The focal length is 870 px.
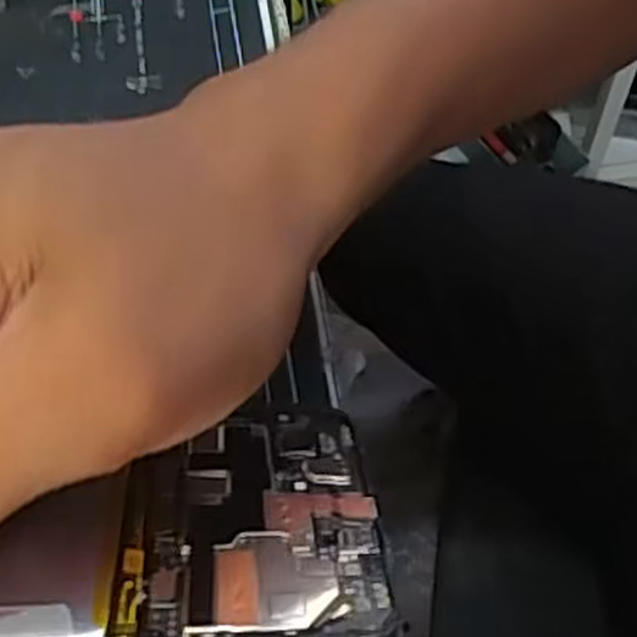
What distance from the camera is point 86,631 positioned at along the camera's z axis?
15.8 cm

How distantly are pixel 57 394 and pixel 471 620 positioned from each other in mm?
474

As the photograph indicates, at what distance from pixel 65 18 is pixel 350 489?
9.13 inches

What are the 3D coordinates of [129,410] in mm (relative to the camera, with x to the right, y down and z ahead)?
(-28, 13, 139)

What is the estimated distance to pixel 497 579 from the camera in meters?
0.558

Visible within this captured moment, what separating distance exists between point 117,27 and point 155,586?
238mm

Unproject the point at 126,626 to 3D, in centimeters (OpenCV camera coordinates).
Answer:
(-3.2, 5.2, 16.1)

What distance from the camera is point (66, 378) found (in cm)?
13.4

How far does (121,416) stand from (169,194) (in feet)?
0.137

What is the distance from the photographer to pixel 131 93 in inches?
12.61

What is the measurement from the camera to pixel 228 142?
17.5 cm

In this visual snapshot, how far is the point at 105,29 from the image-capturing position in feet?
1.104

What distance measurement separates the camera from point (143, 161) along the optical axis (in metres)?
0.164

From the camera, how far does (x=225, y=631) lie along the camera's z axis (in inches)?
6.31

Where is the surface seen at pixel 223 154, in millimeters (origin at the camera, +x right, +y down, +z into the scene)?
(-18, -33, 173)

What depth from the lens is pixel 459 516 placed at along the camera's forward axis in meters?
0.571
